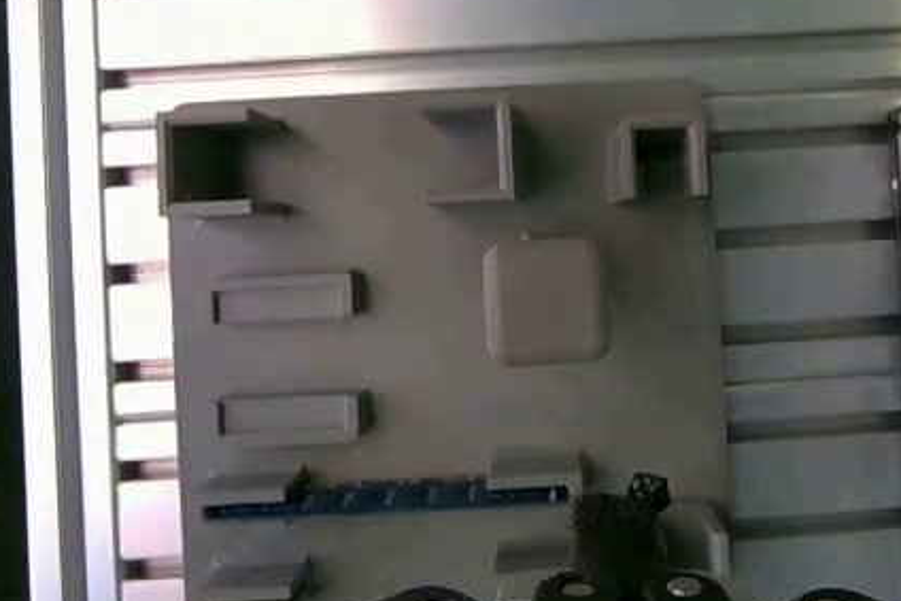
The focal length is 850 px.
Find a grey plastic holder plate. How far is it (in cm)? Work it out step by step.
Pixel: (421, 294)
Edges: (177, 367), (719, 334)
Span in the image = sqrt((719 - 177)**2 + (367 - 334)**2) = 543 px
Physical span ~ 21.7 cm
Distance from the camera = focal length * physical span / span in the image = 850 * 21.7 / 543 = 34.0 cm
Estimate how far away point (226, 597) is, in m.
0.307
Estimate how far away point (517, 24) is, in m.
0.346
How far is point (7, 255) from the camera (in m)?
1.158
